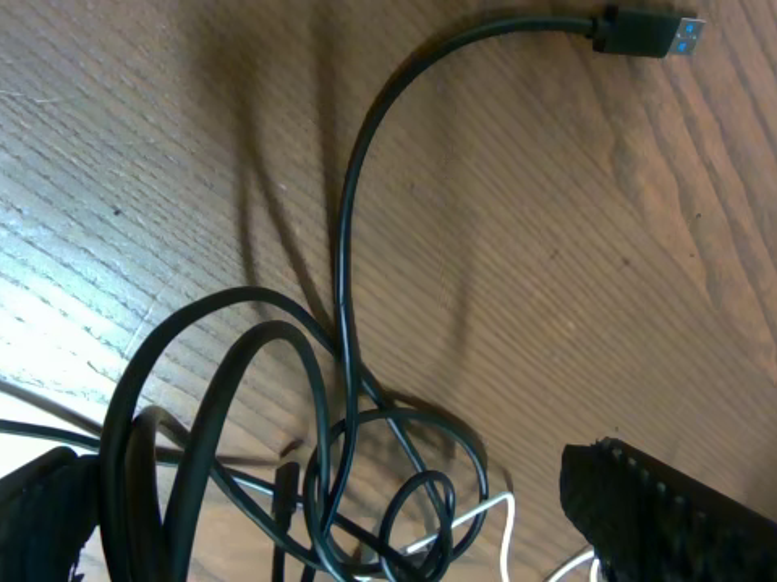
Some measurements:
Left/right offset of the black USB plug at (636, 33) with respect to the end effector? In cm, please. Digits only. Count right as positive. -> +10.5
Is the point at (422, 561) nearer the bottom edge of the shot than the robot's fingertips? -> yes
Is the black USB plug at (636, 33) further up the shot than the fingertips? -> yes
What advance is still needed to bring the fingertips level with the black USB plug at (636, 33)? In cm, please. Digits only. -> 13.3
